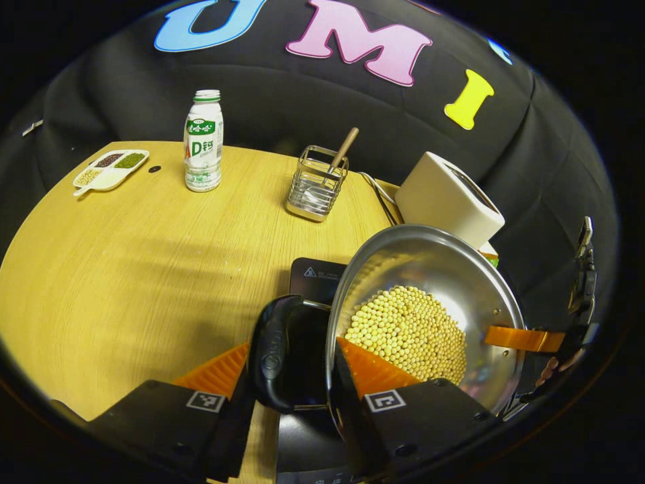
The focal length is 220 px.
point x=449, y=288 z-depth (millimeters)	249
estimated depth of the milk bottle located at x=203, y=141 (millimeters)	245
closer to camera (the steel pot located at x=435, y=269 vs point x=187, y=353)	point x=187, y=353
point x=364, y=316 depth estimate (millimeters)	202
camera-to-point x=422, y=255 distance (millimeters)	232
